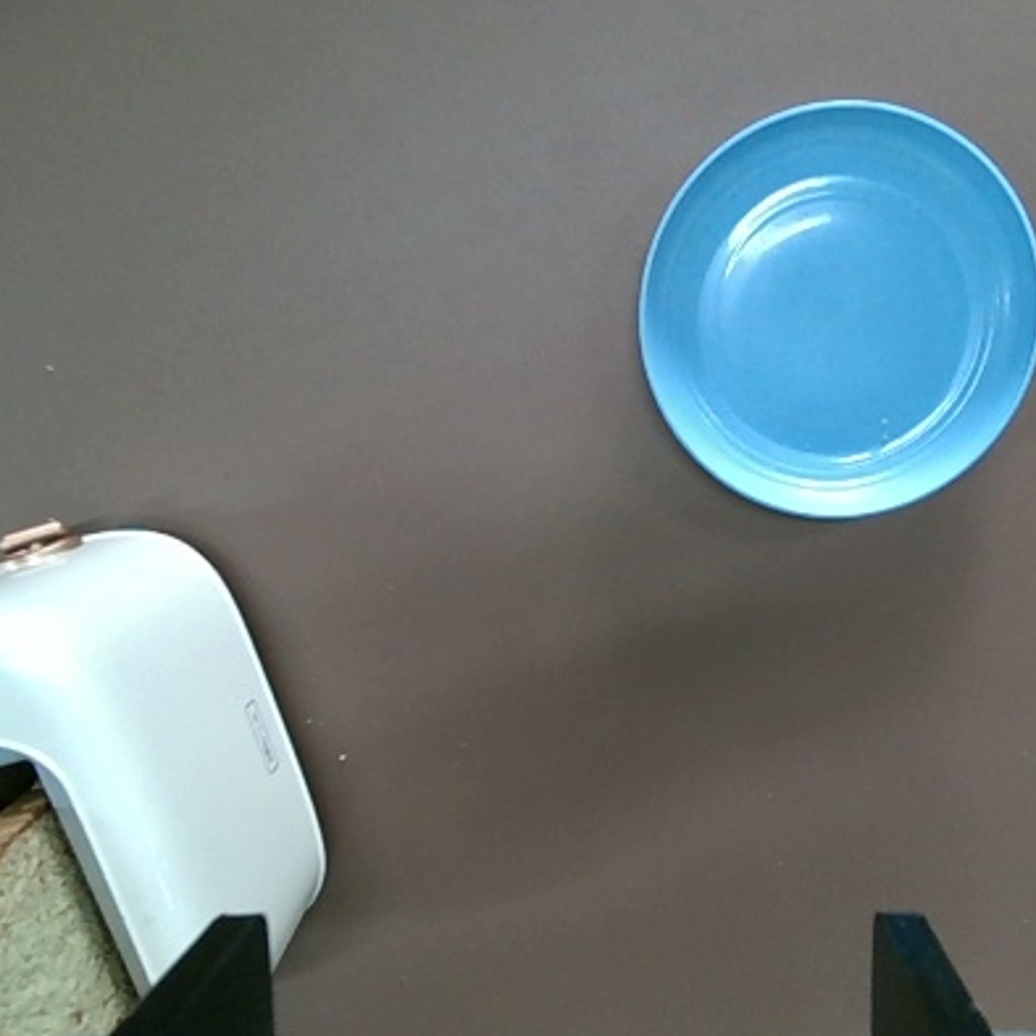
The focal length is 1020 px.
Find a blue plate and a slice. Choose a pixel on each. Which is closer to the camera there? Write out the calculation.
Blue plate: at (845, 282), depth ≈ 50.8 cm
Slice: at (9, 968), depth ≈ 35.4 cm
Compare the depths: 35.4 < 50.8
Closer to the camera: slice
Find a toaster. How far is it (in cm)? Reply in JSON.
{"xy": [90, 671], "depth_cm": 38.8}
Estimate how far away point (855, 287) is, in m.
0.51
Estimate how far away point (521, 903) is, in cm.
57.9
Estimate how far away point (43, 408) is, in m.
0.51
